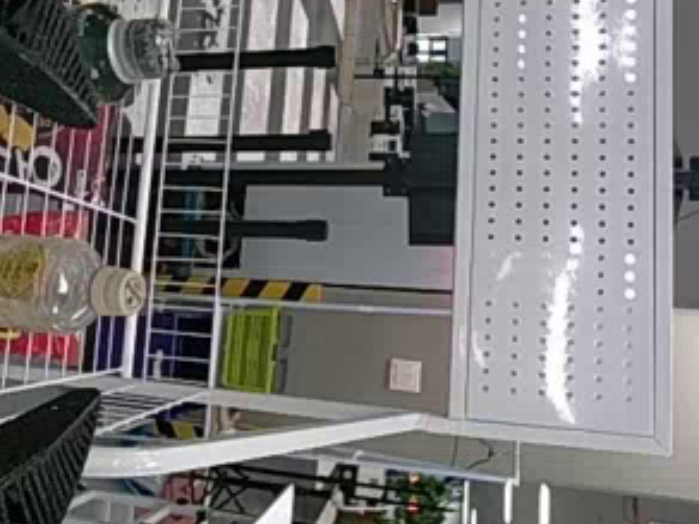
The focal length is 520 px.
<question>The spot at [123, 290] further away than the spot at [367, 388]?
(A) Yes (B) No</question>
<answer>(B)</answer>
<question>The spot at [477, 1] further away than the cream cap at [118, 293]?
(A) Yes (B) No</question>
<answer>(A)</answer>
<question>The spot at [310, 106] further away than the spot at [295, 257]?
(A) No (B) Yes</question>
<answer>(B)</answer>
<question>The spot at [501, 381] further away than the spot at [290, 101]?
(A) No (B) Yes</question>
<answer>(A)</answer>
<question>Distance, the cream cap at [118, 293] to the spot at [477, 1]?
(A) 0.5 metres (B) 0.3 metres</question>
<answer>(A)</answer>
